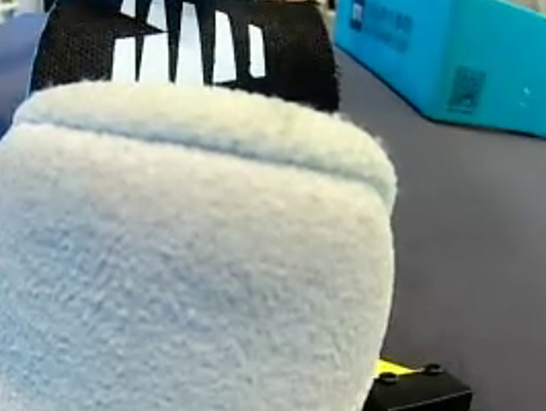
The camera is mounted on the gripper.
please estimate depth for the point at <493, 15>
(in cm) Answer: ~37.1 cm
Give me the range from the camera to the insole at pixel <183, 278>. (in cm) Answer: ~4.6 cm
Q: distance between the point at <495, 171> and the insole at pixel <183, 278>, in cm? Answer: ~36.6 cm
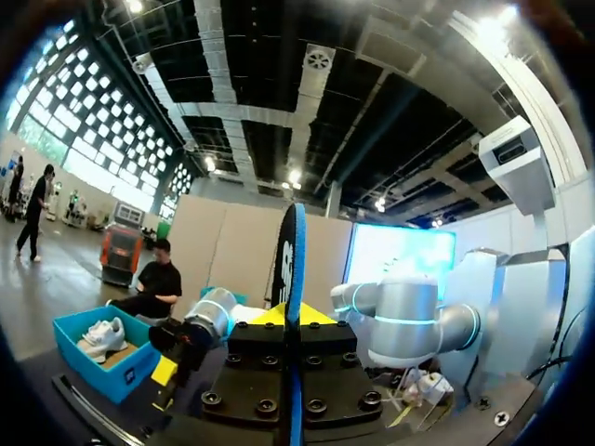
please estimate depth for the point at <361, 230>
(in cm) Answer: ~187.5 cm
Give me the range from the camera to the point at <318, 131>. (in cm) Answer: ~521.5 cm
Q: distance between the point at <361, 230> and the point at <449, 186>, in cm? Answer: ~594.8 cm
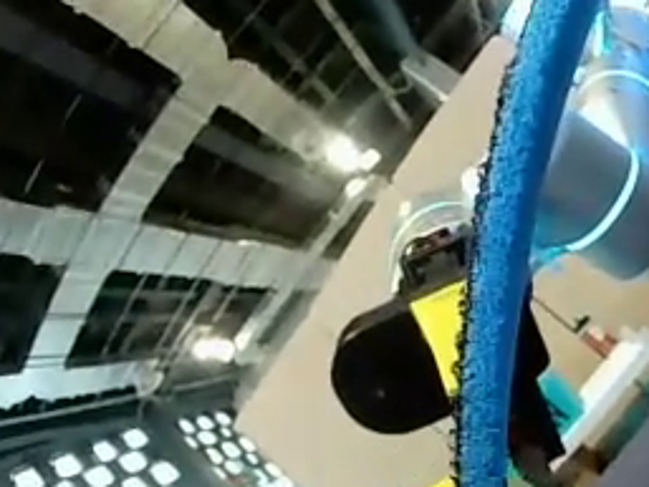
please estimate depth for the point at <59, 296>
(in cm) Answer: ~587.6 cm
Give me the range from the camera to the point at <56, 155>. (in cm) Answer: ~518.4 cm
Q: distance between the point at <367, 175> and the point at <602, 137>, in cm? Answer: ~724.6 cm
